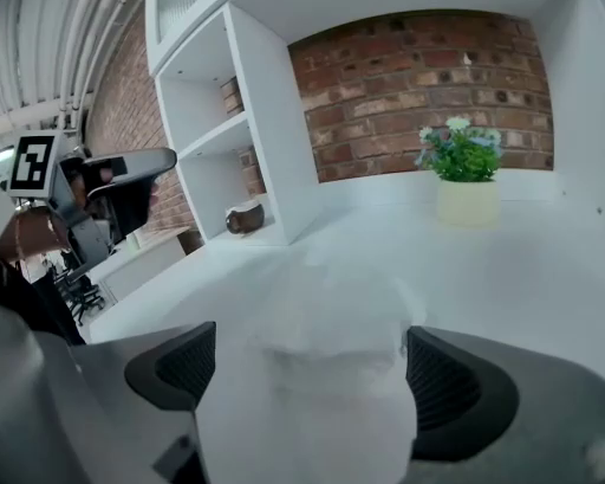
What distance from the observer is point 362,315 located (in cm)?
16.0

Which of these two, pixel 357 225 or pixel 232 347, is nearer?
pixel 232 347

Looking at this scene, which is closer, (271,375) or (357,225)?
(271,375)

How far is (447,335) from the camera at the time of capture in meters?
0.055

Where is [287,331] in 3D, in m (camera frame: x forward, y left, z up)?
(0.165, 0.015, -0.088)

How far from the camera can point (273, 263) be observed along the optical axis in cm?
29.5

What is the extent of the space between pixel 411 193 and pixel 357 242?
0.248 meters

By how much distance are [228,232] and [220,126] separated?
0.289 m

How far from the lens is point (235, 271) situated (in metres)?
0.300

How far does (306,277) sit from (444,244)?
0.686ft

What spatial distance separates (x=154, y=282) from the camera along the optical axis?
1.096 feet

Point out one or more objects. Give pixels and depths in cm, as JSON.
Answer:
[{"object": "pack", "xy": [319, 379], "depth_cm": 11.6}]

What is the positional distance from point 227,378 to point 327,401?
3.48 inches

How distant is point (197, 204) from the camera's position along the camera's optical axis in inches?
17.30

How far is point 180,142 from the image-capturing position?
0.378 m

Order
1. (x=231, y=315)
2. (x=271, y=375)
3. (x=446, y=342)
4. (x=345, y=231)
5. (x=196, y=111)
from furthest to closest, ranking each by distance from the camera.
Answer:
1. (x=196, y=111)
2. (x=345, y=231)
3. (x=231, y=315)
4. (x=271, y=375)
5. (x=446, y=342)

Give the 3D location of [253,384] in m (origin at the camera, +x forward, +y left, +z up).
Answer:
(0.121, 0.041, -0.115)

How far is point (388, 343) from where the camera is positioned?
126mm
